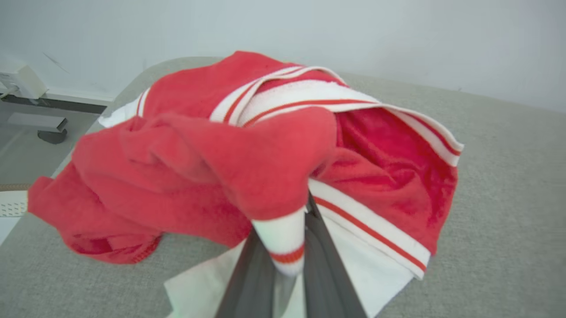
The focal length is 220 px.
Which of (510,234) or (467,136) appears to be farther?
(467,136)

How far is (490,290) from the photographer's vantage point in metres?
0.120

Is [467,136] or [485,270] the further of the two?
[467,136]

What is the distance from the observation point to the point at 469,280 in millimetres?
123

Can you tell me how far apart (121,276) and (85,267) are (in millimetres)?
23

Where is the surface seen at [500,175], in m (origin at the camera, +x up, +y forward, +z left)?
(-0.006, 0.167, -0.174)

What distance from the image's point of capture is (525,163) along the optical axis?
0.578 feet

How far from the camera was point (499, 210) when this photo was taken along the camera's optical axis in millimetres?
149

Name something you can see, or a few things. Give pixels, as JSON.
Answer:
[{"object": "white cuff", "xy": [283, 247]}]

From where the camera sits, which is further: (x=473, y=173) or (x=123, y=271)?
(x=473, y=173)

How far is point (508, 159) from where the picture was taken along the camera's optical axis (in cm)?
17.8

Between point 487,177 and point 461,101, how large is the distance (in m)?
0.105

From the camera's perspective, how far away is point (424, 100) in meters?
0.221

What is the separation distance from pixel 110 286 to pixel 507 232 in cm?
25.1

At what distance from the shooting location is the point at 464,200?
0.152 meters

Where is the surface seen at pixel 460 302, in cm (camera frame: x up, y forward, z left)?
(-7.6, 11.7, -9.9)

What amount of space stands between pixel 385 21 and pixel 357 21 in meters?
0.046

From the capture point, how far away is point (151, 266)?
12.4cm
